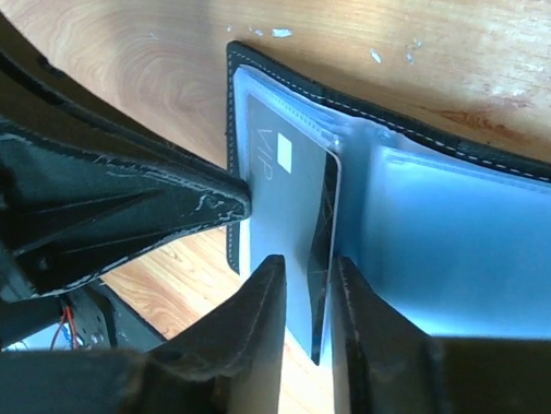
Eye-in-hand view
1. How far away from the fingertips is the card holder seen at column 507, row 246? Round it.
Around 7 cm, I'd say.
